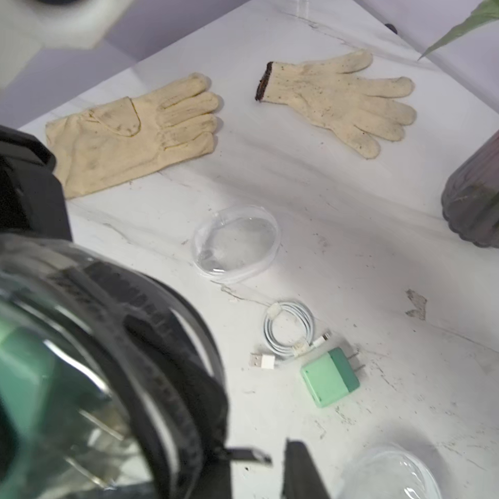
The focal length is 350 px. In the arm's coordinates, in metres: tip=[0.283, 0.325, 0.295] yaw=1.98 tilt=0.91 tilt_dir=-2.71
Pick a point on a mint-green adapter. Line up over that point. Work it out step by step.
Mint-green adapter: pixel (18, 360)
Going straight down, the gripper lands at: (263, 451)
Error right in the image ~ -0.049 m
Error up in the image ~ 0.019 m
Image right, in the arm's axes = (cos(yaw), sin(yaw)) = (cos(1.98), sin(1.98)) = (-0.398, 0.917)
Image up, in the arm's axes = (-sin(yaw), cos(yaw)) = (-0.917, -0.398)
Move = error right * image right + error up * image up = -0.049 * (-0.398, 0.917) + 0.019 * (-0.917, -0.398) = (0.002, -0.052) m
Target = tip + move = (0.283, 0.325) + (0.002, -0.052) = (0.285, 0.273) m
Distance to move = sqrt(0.002**2 + (-0.052)**2) = 0.052 m
Lined up before the move (within 0.02 m)? 0.052 >= 0.02, so no
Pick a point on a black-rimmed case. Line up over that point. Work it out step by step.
Black-rimmed case: pixel (86, 418)
Going straight down, the gripper lands at: (263, 451)
Error right in the image ~ -0.035 m
Error up in the image ~ 0.009 m
Image right, in the arm's axes = (cos(yaw), sin(yaw)) = (cos(1.98), sin(1.98)) = (-0.398, 0.917)
Image up, in the arm's axes = (-sin(yaw), cos(yaw)) = (-0.917, -0.398)
Move = error right * image right + error up * image up = -0.035 * (-0.398, 0.917) + 0.009 * (-0.917, -0.398) = (0.006, -0.036) m
Target = tip + move = (0.283, 0.325) + (0.006, -0.036) = (0.289, 0.289) m
Distance to move = sqrt(0.006**2 + (-0.036)**2) = 0.036 m
Lined up before the move (within 0.02 m)? 0.036 >= 0.02, so no
